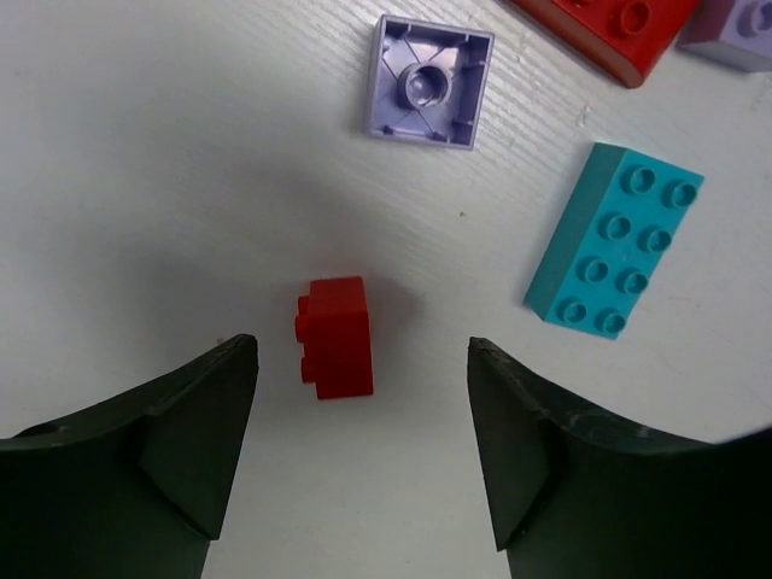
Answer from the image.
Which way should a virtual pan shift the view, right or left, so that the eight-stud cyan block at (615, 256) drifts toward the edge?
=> Left
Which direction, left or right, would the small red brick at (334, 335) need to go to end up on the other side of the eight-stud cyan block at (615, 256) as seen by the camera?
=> Right
